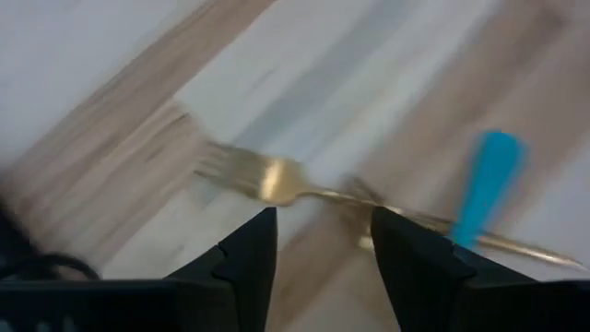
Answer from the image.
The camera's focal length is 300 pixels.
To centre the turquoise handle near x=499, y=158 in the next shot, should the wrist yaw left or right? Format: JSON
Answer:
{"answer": "right"}
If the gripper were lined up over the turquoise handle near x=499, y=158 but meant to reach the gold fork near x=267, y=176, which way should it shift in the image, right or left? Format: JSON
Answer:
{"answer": "left"}
